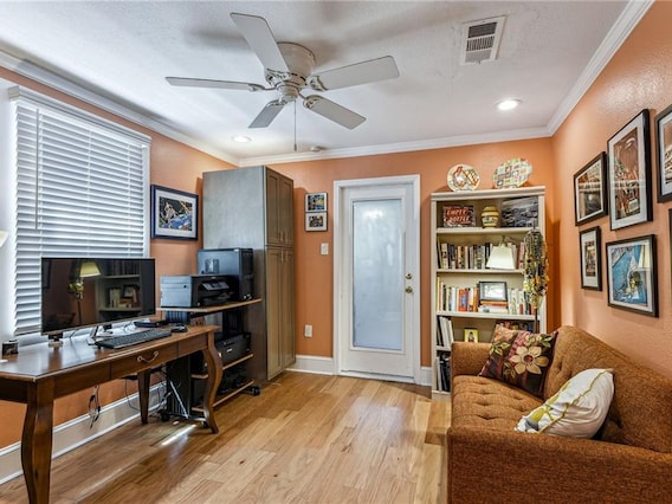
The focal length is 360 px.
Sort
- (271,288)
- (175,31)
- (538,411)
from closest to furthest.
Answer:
(538,411), (175,31), (271,288)

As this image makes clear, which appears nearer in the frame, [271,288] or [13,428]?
[13,428]

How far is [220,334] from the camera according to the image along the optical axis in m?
3.29

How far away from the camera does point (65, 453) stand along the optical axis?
7.70 feet

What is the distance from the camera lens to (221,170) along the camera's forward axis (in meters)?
3.58

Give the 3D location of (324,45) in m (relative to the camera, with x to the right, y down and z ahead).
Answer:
(-0.06, -1.14, 2.00)

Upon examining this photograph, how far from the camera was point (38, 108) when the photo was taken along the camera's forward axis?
7.44 ft

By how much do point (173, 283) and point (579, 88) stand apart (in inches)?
128

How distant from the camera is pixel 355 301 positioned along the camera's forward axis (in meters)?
3.94

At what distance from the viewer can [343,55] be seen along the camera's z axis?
209 cm

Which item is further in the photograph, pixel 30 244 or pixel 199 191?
pixel 199 191

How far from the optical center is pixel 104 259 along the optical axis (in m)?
2.29

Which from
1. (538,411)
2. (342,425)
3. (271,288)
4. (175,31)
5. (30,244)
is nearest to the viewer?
(538,411)

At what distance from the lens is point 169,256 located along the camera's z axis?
10.8 feet

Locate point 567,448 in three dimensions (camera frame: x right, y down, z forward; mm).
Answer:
(808, 688, 1251)

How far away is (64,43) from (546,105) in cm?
323

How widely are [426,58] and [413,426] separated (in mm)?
2515

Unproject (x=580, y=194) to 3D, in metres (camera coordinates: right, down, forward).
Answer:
(1.71, -0.40, 2.50)

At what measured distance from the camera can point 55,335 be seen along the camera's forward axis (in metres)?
2.15

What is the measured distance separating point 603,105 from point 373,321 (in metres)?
2.66

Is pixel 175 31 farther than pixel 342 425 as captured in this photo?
No

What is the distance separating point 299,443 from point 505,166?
2838 millimetres

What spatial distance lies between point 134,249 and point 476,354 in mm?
2750
